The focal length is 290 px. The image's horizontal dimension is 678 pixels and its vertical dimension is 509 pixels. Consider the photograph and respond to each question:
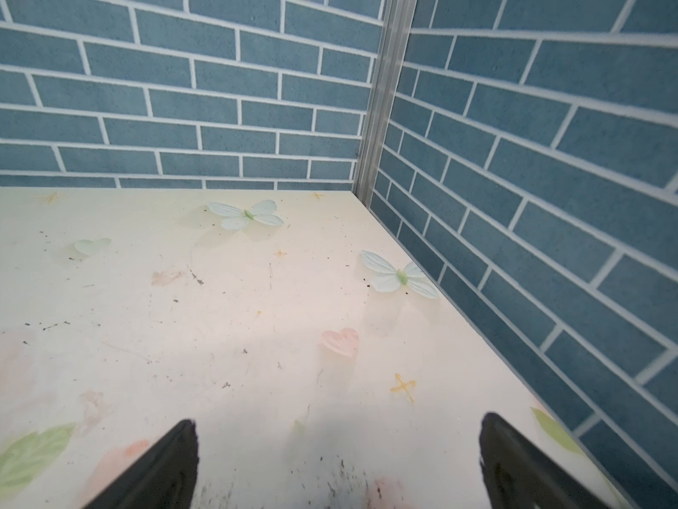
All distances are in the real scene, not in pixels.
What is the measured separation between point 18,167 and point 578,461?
71.4 cm

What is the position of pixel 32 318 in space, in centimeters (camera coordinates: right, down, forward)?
(-25.8, 5.0, 23.1)

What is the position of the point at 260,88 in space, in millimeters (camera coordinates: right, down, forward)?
(-125, -246, 459)

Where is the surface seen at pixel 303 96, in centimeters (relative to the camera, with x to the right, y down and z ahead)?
(-6.1, -24.9, 49.1)

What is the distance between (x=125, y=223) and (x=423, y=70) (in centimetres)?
46.6

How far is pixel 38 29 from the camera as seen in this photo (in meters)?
0.339

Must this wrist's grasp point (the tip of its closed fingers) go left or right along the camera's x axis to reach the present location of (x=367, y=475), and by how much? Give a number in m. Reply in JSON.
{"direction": "right", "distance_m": 0.021}

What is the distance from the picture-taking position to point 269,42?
0.432 meters

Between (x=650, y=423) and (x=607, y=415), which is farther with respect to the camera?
(x=607, y=415)

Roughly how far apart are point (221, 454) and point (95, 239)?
288mm

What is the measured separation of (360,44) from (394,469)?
1.784ft

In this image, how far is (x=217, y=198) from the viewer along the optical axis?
461mm

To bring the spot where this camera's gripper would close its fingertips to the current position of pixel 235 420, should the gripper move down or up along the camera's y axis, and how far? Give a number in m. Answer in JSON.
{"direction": "down", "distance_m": 0.057}

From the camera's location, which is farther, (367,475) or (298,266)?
(298,266)

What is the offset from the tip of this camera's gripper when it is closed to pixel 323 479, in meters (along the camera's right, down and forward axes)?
(-0.008, 0.082, 0.087)

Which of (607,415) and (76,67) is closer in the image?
(607,415)

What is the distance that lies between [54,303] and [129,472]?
270 millimetres

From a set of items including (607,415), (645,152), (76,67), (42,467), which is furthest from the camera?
(76,67)

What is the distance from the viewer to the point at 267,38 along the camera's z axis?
0.428 meters

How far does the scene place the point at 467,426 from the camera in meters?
0.230

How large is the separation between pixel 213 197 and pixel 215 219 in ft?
0.213

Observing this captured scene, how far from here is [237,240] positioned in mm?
378

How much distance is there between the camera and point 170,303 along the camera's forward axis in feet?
0.890

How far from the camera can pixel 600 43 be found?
0.814 feet

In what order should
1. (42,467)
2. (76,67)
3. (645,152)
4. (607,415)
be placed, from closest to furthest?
(42,467) → (645,152) → (607,415) → (76,67)

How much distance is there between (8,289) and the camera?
0.816 ft

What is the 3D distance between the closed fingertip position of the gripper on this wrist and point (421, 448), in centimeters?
15.3
